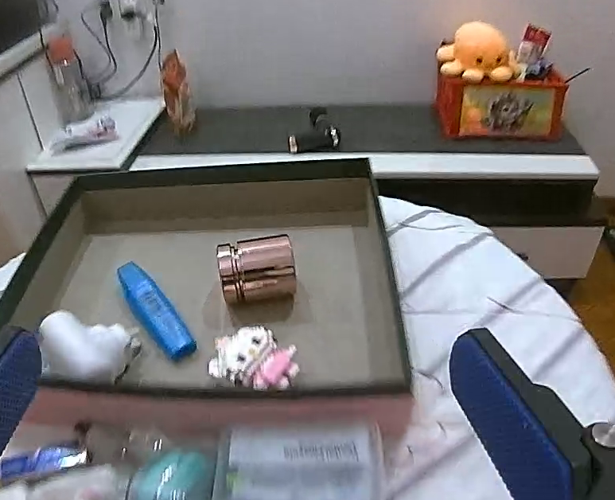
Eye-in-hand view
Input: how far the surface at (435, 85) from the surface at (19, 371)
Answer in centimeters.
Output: around 139.2 centimeters
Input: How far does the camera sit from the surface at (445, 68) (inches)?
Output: around 43.4 inches
